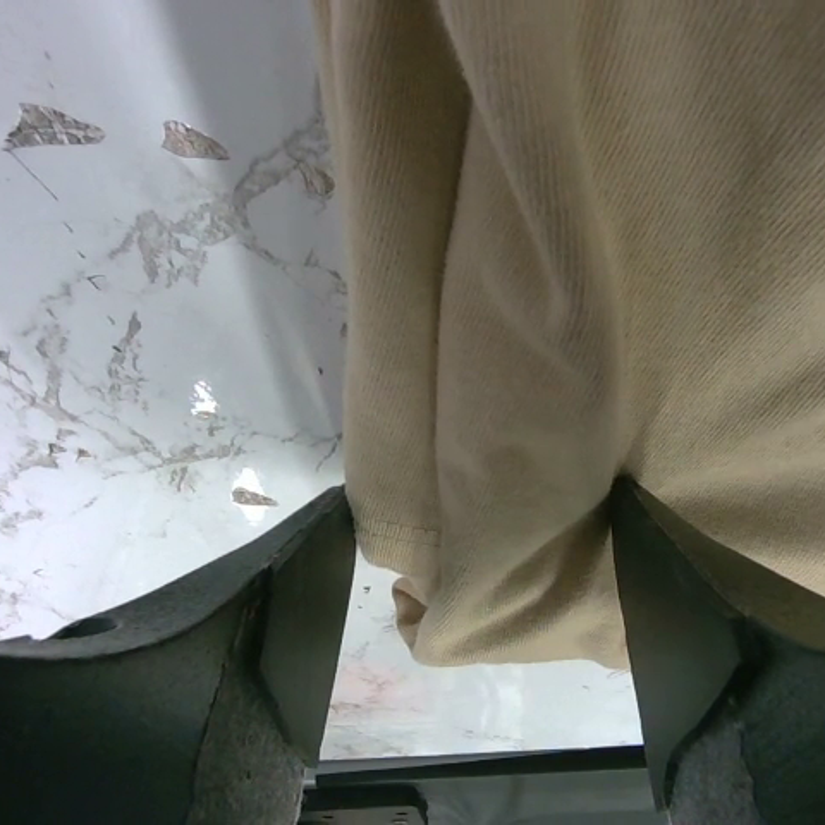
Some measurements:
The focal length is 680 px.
[request] What's the approach-axis offset to the tan t-shirt at (702,310) from the fingertips, in centimeters?
[reply] 0.5 cm
[request] Is the tan t-shirt at (702,310) sitting left or right of the fingertips?
[reply] Right
